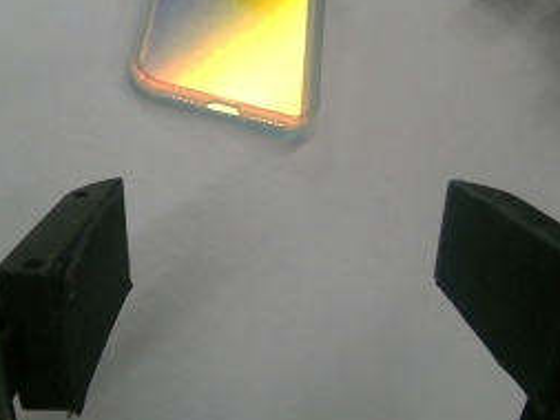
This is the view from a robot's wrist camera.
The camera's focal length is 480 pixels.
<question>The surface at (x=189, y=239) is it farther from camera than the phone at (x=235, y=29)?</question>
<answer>no</answer>
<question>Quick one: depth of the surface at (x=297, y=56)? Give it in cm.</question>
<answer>22.0</answer>
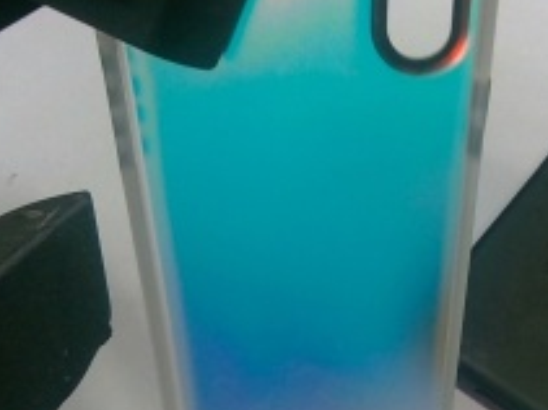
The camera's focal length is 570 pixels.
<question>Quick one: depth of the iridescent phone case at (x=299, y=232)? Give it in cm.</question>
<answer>12.2</answer>
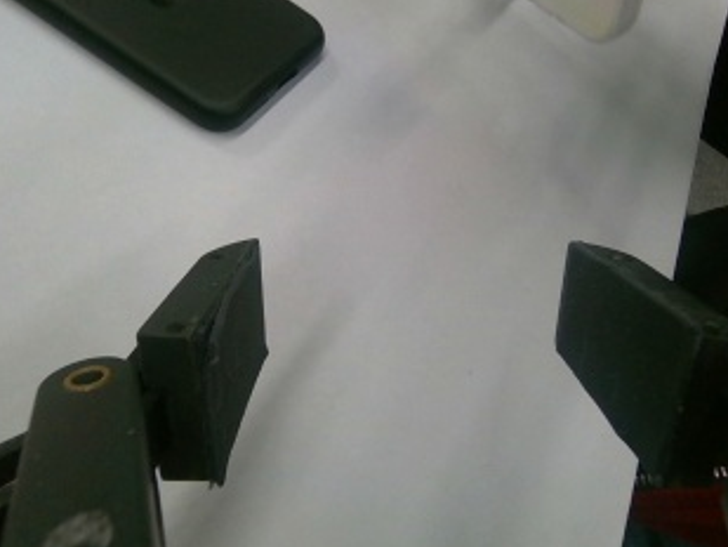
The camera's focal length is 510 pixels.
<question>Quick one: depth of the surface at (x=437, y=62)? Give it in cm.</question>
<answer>24.6</answer>
